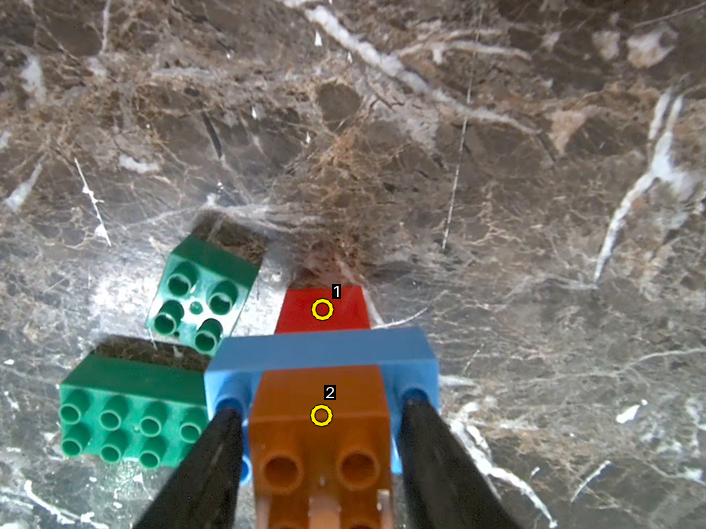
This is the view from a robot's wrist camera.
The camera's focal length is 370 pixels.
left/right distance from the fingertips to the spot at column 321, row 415 Left: 1 millimetre.
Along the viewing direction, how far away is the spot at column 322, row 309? Around 143 millimetres.
